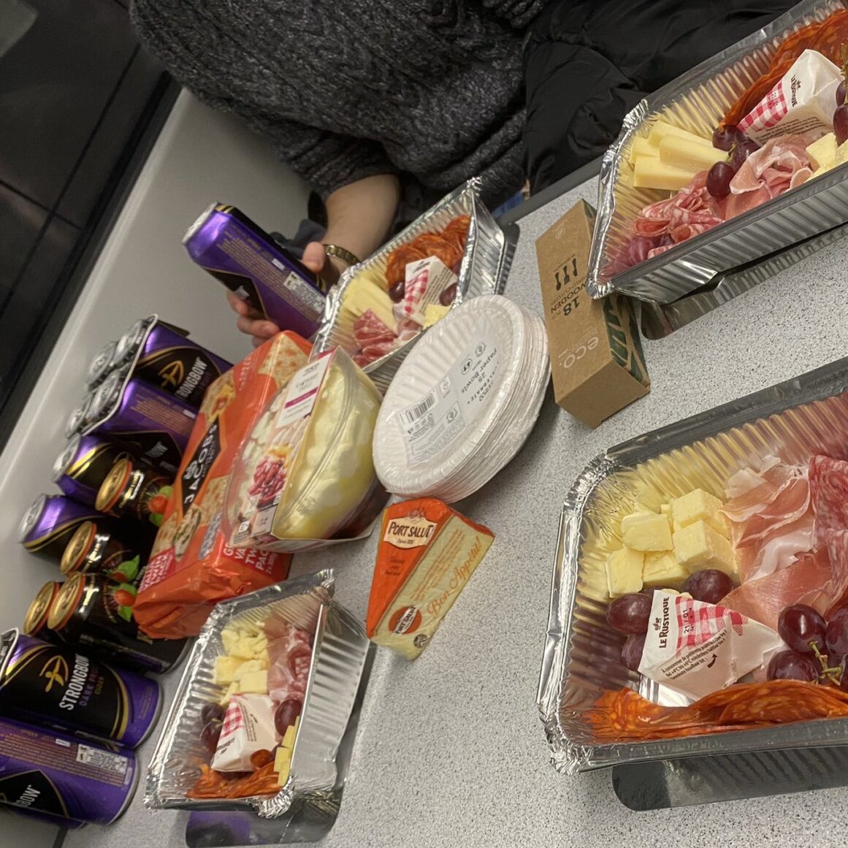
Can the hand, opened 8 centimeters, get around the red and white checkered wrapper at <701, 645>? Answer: Yes.
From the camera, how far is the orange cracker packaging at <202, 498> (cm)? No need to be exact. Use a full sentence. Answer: The distance between the lens and the orange cracker packaging at <202, 498> is 73 centimeters.
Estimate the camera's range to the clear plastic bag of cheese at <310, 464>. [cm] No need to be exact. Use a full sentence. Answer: From the viewpoint of this photo, the clear plastic bag of cheese at <310, 464> is 65 centimeters away.
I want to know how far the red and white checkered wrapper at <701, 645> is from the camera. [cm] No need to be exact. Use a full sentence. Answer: In camera coordinates, the red and white checkered wrapper at <701, 645> has a depth of 44 centimeters.
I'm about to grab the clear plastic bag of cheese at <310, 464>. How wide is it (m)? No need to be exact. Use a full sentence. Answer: The breadth of the clear plastic bag of cheese at <310, 464> is about 0.13 meters.
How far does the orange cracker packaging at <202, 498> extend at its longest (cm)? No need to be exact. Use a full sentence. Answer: Lengthwise, the orange cracker packaging at <202, 498> comes in at around 21 centimeters.
